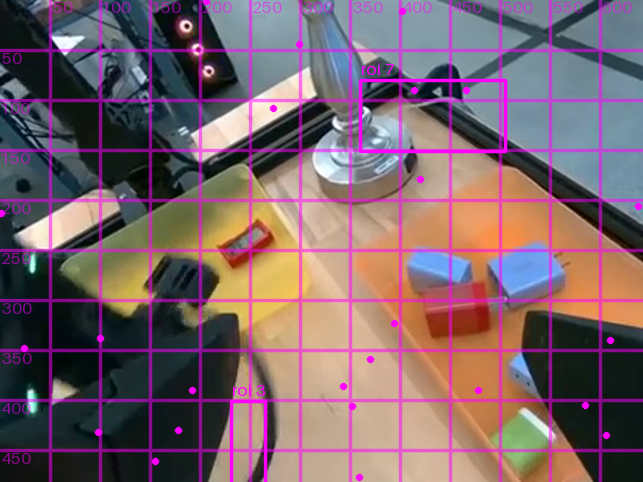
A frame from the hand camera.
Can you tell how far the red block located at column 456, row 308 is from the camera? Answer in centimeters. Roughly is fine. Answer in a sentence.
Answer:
It's about 43 centimeters away.
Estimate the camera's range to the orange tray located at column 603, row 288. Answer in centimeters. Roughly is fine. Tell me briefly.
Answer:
Looks like 43 centimeters.
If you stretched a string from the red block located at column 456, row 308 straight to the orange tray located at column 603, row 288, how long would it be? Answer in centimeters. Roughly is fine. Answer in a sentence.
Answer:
The distance is about 14 centimeters.
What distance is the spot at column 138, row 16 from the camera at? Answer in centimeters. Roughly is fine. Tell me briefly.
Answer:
About 221 centimeters from the camera.
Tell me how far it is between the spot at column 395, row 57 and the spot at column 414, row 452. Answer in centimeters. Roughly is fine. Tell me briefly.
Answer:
229 centimeters or so.
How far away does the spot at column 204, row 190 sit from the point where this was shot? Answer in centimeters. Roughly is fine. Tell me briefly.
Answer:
Somewhere near 63 centimeters.
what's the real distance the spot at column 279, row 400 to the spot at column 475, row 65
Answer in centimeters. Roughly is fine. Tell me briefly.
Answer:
Around 208 centimeters, point to point.
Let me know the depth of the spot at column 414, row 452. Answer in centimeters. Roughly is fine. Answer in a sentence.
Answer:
Its depth is about 40 centimeters.
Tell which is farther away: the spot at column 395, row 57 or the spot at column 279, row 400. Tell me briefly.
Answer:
The spot at column 395, row 57, I'd say.
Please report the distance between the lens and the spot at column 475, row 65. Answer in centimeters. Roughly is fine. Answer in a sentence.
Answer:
The depth is 219 centimeters.
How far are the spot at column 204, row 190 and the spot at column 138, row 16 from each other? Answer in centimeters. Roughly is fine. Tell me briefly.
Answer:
approx 194 centimeters
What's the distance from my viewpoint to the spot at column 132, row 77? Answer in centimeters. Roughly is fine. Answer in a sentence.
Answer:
I'd estimate 236 centimeters.
